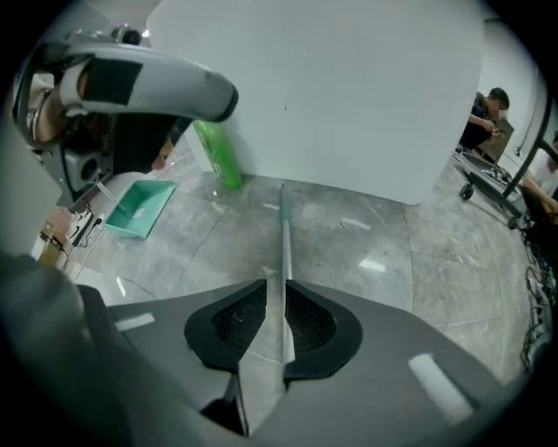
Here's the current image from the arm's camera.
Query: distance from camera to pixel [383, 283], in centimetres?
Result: ~18.1 centimetres
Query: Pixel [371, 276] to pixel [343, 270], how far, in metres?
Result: ~0.053 metres
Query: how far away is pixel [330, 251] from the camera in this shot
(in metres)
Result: ~0.228 metres
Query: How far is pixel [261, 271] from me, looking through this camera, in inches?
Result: ~8.5 inches
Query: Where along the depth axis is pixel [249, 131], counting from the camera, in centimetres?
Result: ~28.1 centimetres
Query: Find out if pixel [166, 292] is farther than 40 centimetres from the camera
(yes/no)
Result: no
